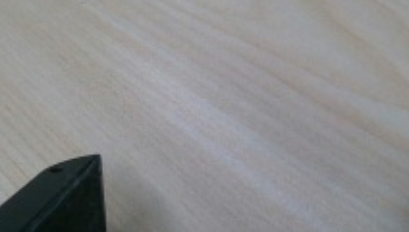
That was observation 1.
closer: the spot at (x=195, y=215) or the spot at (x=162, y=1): The spot at (x=195, y=215)
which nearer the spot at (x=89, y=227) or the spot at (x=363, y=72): The spot at (x=89, y=227)
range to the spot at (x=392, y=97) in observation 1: 11.9 cm
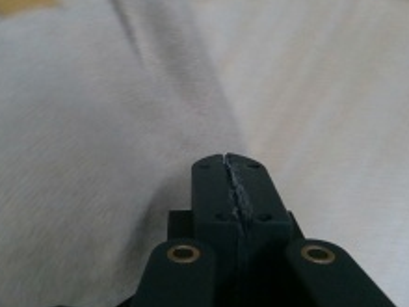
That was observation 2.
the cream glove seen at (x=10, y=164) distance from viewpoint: 11.7 cm
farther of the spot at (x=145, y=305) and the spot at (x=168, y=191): The spot at (x=168, y=191)
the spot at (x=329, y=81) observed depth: 14.1 cm
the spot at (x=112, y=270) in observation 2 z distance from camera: 9.2 cm
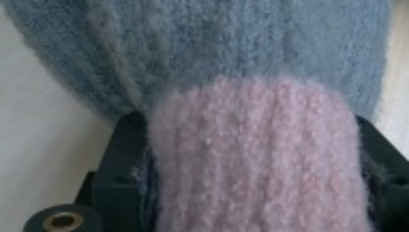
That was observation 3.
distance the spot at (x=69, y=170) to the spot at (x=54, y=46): 6.0 cm
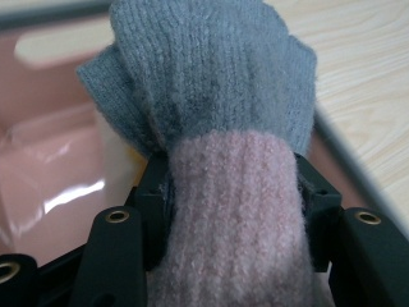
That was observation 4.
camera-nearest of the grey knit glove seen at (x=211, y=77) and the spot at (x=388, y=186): The grey knit glove seen at (x=211, y=77)
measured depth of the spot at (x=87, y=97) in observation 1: 12.6 cm
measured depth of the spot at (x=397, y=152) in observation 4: 27.0 cm
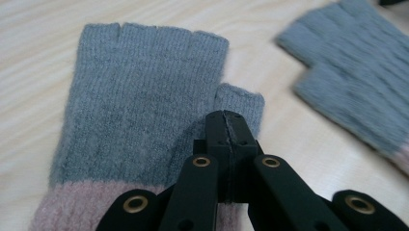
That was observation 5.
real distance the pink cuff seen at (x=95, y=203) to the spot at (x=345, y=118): 14.6 cm
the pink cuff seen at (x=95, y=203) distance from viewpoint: 8.3 cm
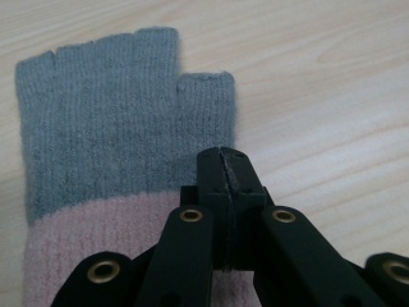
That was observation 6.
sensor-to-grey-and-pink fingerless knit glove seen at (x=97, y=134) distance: 13.3 cm
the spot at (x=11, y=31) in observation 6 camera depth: 17.3 cm
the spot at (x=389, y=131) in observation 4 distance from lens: 28.1 cm
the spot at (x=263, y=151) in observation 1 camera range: 11.2 cm
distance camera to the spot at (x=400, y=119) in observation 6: 13.7 cm
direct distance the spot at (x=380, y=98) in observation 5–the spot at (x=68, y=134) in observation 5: 19.0 cm
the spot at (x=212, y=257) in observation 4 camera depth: 6.7 cm
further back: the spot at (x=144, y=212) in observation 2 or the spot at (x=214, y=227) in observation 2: The spot at (x=144, y=212) in observation 2
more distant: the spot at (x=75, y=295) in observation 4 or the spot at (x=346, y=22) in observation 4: The spot at (x=346, y=22) in observation 4
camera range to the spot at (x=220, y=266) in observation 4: 6.6 cm
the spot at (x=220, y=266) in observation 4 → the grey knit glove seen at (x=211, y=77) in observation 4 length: 5.6 cm
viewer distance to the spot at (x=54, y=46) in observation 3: 11.4 cm
